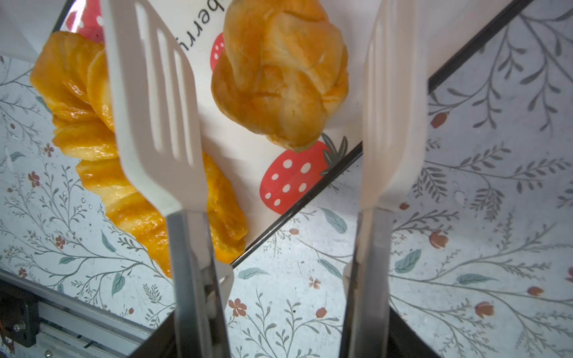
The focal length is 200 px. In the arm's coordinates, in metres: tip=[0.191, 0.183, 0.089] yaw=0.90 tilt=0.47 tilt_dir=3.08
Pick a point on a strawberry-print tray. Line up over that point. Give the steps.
Strawberry-print tray: pixel (277, 178)
Where the gripper would land: (307, 230)
Gap right in the picture ≈ -0.024 m
Gap up in the picture ≈ 0.042 m
Picture right, in the arm's axes = (cos(yaw), sin(yaw)) = (cos(0.90), sin(0.90)) = (0.622, 0.783)
Picture up, in the arm's axes = (-sin(yaw), cos(yaw)) = (-0.783, 0.622)
Move = gap right × picture right + gap up × picture up = -0.024 × (0.622, 0.783) + 0.042 × (-0.783, 0.622) = (-0.048, 0.007) m
Target = tip + move = (0.191, 0.183) + (-0.048, 0.007) = (0.143, 0.190) m
Length of the move = √((-0.048)² + 0.007²) = 0.049 m
Lined up to begin with (within 0.02 m)? 0.049 ≥ 0.02, so no
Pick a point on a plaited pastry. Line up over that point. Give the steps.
Plaited pastry: pixel (279, 85)
Where the gripper would land: (307, 230)
Gap right in the picture ≈ -0.010 m
Gap up in the picture ≈ 0.098 m
Picture right, in the arm's axes = (cos(yaw), sin(yaw)) = (cos(0.90), sin(0.90)) = (0.622, 0.783)
Picture up, in the arm's axes = (-sin(yaw), cos(yaw)) = (-0.783, 0.622)
Move = gap right × picture right + gap up × picture up = -0.010 × (0.622, 0.783) + 0.098 × (-0.783, 0.622) = (-0.083, 0.053) m
Target = tip + move = (0.191, 0.183) + (-0.083, 0.053) = (0.108, 0.236) m
Length of the move = √((-0.083)² + 0.053²) = 0.098 m
Lined up to begin with (within 0.02 m)? 0.098 ≥ 0.02, so no
